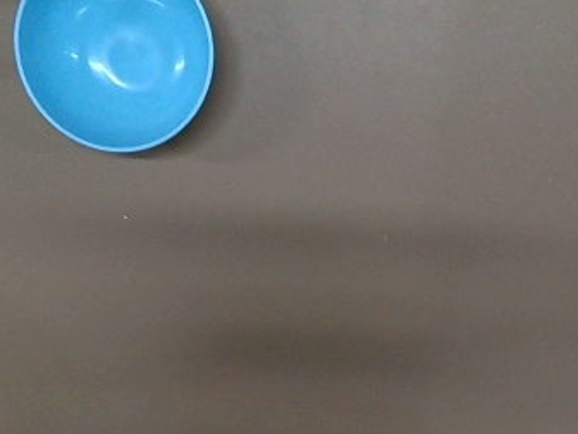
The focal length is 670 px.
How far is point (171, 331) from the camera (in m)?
0.548
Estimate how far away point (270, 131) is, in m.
0.505
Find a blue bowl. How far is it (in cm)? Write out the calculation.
Pixel: (114, 45)
Endpoints: (16, 47), (212, 47)
Apparent size = 212 − 16 = 196 px
True size ≈ 13.1 cm
Distance from the camera = focal length × true size / apparent size = 670 × 13.1 / 196 = 44.8 cm
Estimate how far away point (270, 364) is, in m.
0.554
